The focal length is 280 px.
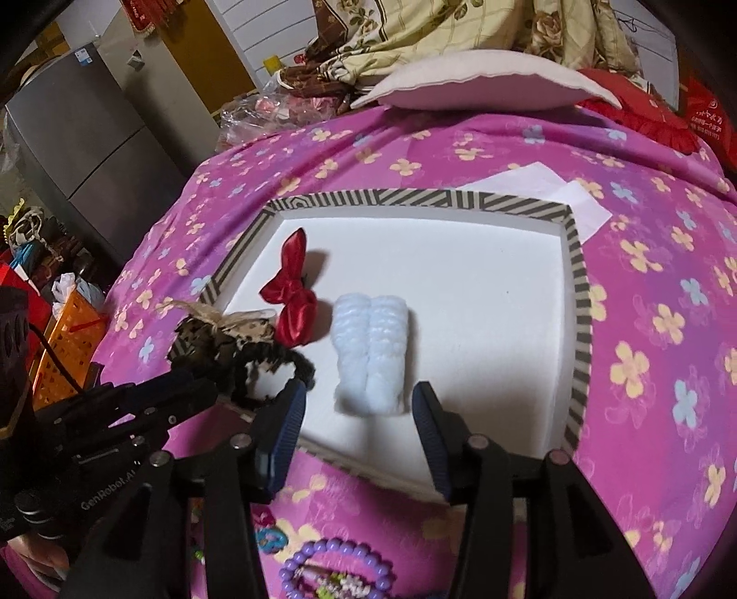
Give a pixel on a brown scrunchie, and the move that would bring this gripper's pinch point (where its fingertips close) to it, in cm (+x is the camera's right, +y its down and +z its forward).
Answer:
[207, 332], offset (-14.1, -2.0, 11.1)

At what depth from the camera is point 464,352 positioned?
18.2 cm

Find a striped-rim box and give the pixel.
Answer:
(577,295)

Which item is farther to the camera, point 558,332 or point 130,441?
point 558,332

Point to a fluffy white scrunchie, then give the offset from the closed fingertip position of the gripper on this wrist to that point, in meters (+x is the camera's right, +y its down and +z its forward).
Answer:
[371,349], offset (0.008, -0.016, 0.037)

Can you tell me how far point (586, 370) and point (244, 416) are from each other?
21.3 cm

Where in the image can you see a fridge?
(92, 138)

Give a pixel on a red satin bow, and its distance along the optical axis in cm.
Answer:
(295,295), 22.8 cm

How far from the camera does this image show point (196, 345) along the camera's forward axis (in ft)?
0.761

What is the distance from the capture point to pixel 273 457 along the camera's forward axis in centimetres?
7.3

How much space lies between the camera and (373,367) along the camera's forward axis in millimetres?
162

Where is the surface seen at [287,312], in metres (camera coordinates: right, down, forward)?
(-0.058, -0.003, 0.232)

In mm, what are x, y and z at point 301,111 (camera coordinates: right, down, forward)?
(-161, -606, 667)

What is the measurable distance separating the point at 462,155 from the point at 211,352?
37.7 centimetres

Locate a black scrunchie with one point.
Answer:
(276,360)

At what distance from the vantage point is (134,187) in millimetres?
929

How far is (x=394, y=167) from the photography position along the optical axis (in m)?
0.336

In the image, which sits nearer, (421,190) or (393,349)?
(393,349)

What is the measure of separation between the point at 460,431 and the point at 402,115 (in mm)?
528

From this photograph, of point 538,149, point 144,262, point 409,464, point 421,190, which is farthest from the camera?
point 144,262

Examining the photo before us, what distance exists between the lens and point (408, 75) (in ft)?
1.003

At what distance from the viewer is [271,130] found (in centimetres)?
70.4

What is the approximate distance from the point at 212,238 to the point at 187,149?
1.534 metres
